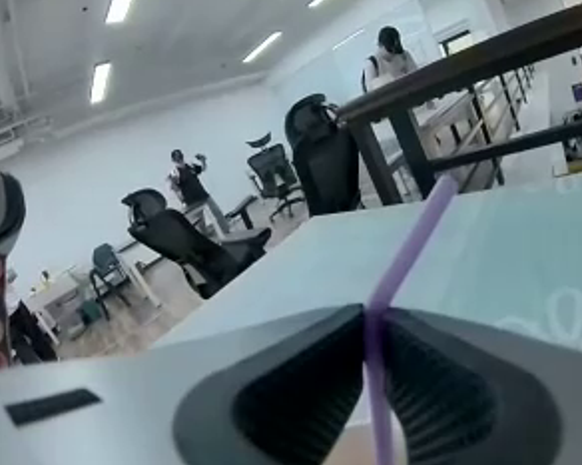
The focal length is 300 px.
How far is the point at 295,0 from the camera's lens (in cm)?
456.8

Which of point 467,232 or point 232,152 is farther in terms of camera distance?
point 232,152

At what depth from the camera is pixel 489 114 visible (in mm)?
1615

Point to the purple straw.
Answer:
[411, 250]

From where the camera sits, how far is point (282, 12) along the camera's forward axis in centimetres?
492.7

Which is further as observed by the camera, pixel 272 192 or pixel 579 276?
pixel 272 192

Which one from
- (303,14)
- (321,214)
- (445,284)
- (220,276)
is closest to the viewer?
(445,284)

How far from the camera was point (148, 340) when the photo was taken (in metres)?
2.924

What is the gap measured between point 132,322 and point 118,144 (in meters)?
3.054

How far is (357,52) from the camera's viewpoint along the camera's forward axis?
455.1 cm

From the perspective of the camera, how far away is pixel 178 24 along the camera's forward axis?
13.805 ft

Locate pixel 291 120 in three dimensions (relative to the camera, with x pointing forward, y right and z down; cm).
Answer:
(102.6, -0.9, -38.7)

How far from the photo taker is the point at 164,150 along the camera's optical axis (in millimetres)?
5355

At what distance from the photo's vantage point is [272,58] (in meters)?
5.583

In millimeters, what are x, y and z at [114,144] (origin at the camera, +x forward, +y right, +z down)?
(4961, -3068, -1335)

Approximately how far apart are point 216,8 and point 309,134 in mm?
4713

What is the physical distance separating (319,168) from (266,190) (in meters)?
2.870

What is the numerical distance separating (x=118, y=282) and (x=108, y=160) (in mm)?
1945
